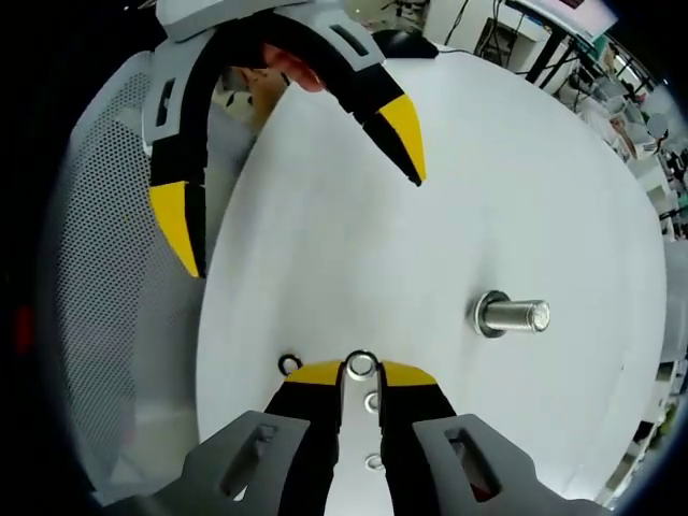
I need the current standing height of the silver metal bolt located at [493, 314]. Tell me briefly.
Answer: I'd say 3 inches.
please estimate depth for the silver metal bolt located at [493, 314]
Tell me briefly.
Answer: 5 inches from the camera.
